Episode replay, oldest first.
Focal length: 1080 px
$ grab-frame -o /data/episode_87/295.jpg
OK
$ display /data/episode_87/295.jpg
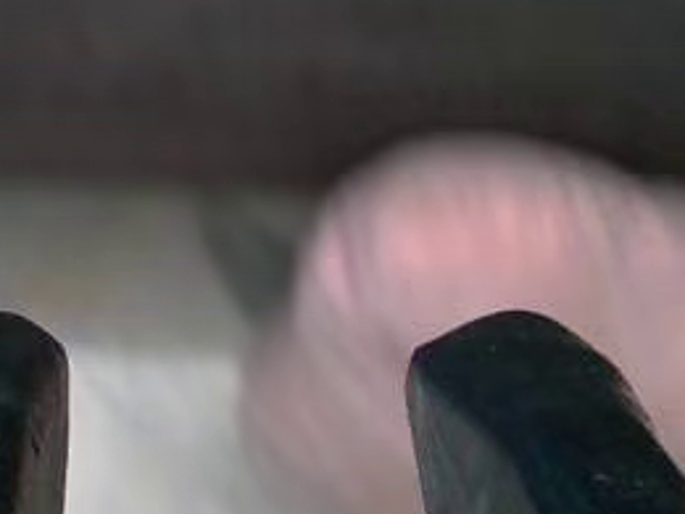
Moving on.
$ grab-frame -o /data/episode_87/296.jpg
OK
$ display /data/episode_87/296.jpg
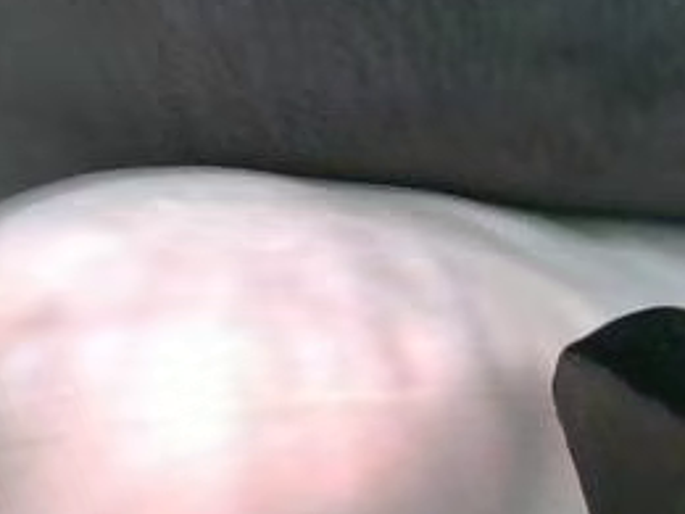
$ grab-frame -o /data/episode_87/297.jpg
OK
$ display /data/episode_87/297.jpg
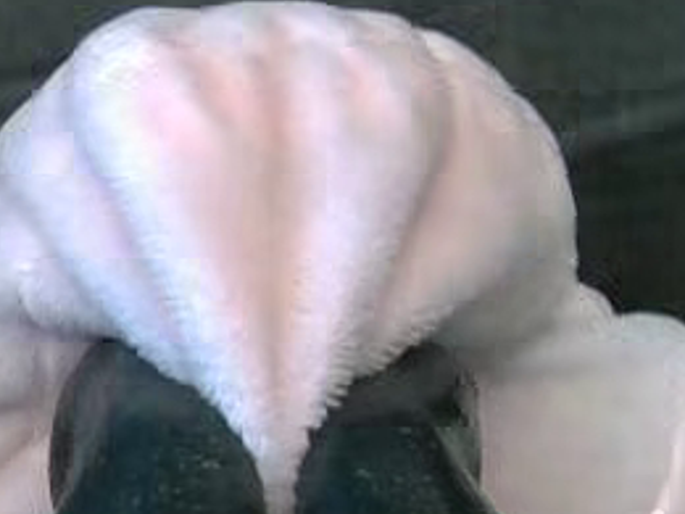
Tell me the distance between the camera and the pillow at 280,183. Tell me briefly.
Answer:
Maybe 8.5cm.
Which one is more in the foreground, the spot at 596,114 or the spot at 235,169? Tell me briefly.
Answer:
The spot at 235,169 is closer to the camera.
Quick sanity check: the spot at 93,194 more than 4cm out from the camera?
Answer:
yes
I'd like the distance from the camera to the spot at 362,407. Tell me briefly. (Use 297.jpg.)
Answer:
I'd estimate 7.5cm.
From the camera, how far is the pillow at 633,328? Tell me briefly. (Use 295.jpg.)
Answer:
Its depth is about 36.1cm.
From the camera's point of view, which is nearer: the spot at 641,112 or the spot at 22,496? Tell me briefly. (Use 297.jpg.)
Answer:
The spot at 22,496 is closest.
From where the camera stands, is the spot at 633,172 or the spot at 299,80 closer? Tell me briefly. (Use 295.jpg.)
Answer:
The spot at 299,80 is closer.
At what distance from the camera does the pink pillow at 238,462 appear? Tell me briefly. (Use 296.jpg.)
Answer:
The camera is 11.0cm from the pink pillow at 238,462.
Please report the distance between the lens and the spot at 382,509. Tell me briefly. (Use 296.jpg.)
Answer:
The spot at 382,509 sits about 11.1cm away.
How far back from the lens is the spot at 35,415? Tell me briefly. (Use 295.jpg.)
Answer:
The camera is 7.7cm from the spot at 35,415.
